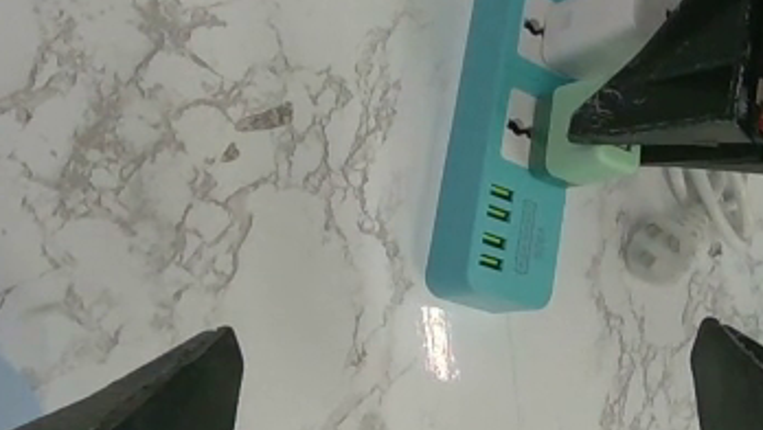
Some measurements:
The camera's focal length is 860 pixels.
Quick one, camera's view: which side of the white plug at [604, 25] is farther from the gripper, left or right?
Right.
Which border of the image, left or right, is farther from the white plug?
Left.
